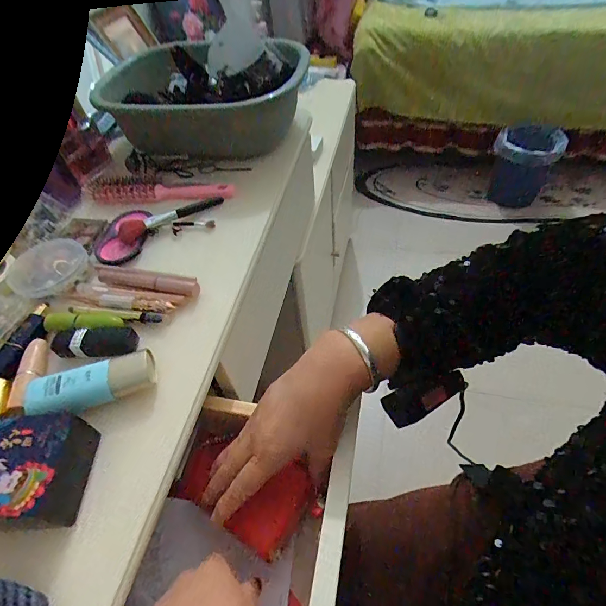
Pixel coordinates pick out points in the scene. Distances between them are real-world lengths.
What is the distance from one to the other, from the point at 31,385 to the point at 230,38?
1.740ft

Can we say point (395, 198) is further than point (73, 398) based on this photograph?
Yes

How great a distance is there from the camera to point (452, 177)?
174.0cm

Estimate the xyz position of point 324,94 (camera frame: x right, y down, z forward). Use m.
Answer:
(0.056, -0.532, 0.955)

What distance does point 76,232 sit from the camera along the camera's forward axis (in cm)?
46.6

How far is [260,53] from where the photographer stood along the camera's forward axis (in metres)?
0.56

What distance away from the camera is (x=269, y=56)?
56.0 cm

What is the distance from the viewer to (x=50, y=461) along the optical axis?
25.8cm

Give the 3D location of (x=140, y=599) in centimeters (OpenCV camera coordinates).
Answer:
(-14.9, 27.0, 34.3)

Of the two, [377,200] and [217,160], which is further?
[377,200]

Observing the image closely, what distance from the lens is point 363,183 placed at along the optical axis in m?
1.66

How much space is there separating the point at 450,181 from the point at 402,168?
274mm

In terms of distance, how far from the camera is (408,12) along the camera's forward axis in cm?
101.0

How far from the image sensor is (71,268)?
0.42 m

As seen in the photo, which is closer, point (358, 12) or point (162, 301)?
point (162, 301)

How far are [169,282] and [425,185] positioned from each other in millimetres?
1562

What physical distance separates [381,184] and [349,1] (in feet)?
2.32

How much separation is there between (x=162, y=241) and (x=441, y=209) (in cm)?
142.0

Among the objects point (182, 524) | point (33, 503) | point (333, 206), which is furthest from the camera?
point (333, 206)

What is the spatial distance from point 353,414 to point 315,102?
916mm

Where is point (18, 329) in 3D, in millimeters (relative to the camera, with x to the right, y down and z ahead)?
(-274, 26, 361)

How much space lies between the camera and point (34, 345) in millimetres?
349

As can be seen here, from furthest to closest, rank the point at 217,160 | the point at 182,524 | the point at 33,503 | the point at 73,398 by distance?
1. the point at 217,160
2. the point at 182,524
3. the point at 73,398
4. the point at 33,503
